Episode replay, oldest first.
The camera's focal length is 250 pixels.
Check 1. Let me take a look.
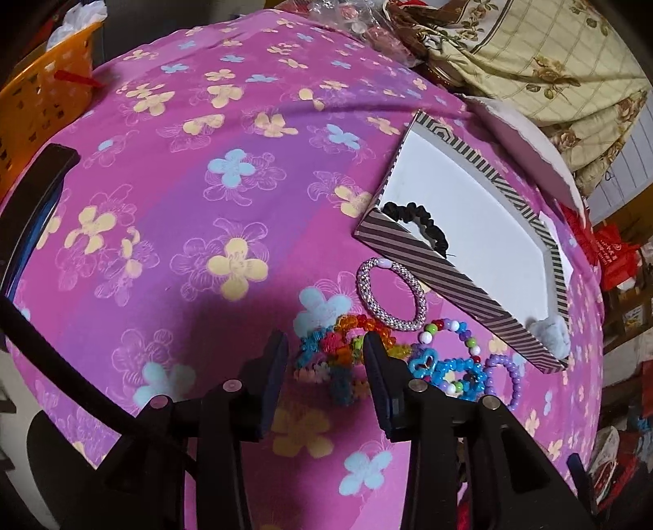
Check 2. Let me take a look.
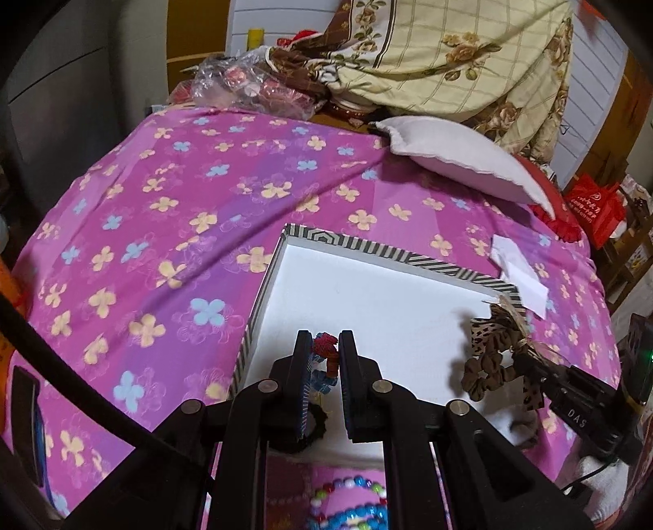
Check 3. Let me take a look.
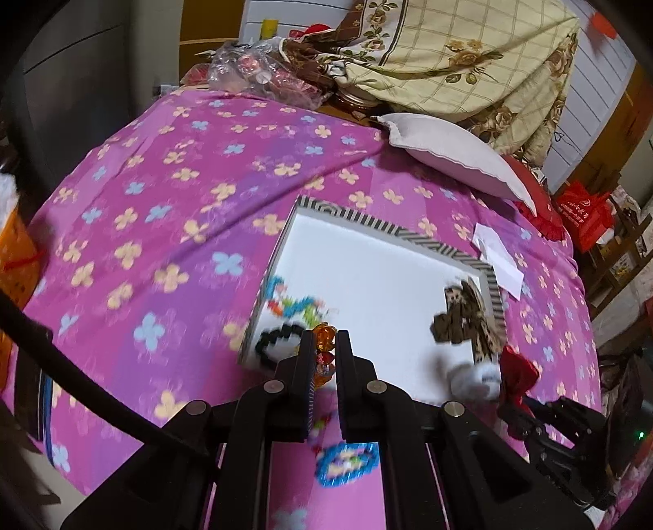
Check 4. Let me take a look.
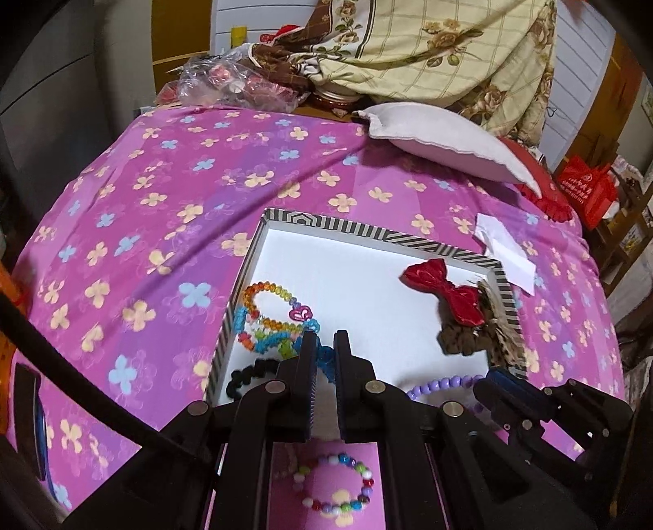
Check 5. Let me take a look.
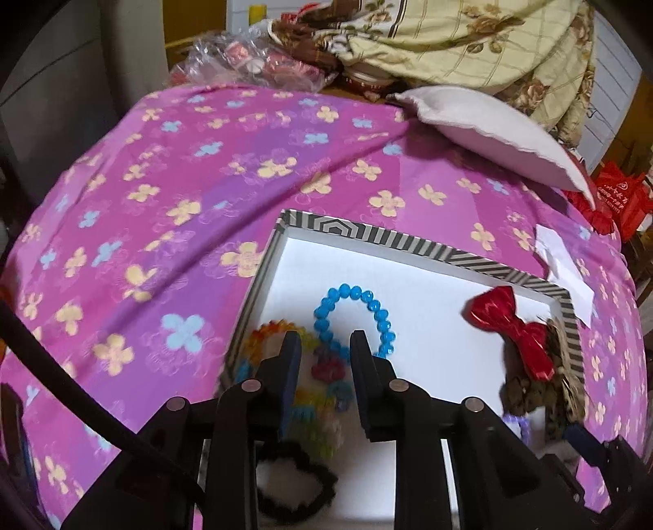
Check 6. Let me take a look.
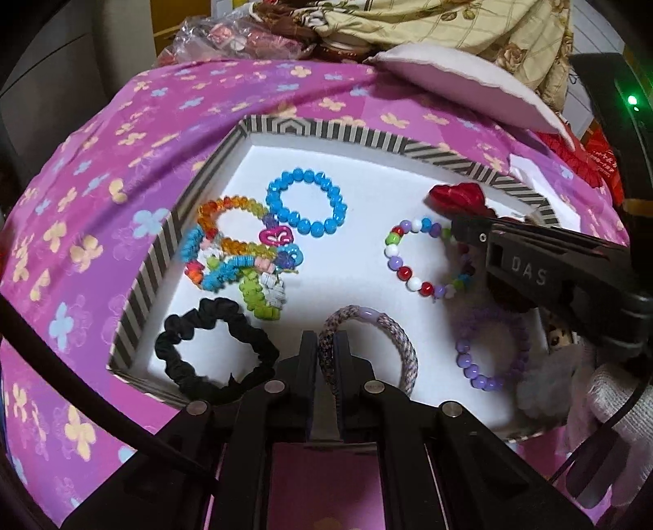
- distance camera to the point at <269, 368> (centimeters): 12.1
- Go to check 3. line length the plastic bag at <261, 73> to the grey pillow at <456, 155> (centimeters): 65.5
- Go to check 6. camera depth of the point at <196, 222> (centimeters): 15.7
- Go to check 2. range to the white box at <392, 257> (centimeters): 29.1
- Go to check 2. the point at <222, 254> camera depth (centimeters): 27.3
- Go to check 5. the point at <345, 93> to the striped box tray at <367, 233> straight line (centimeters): 56.5
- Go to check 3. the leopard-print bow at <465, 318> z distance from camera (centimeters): 30.5
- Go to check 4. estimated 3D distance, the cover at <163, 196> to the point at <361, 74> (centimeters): 64.4
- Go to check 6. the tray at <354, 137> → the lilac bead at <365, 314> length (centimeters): 15.7
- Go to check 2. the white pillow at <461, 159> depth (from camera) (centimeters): 36.4
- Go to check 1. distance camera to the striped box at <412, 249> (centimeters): 17.3
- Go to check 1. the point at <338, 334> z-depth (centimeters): 15.7
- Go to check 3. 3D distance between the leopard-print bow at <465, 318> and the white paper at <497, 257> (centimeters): 19.0
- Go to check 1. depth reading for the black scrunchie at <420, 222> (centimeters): 22.3
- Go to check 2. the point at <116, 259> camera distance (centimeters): 24.8
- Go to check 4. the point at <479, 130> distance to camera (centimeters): 40.2
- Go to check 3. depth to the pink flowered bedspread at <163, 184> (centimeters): 33.2
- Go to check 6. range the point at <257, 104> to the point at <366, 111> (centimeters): 14.6
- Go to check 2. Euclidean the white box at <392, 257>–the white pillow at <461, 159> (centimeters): 25.2
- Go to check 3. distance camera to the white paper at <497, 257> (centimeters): 40.0
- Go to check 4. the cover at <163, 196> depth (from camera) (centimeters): 32.5
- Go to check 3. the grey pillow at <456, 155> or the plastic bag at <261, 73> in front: grey pillow
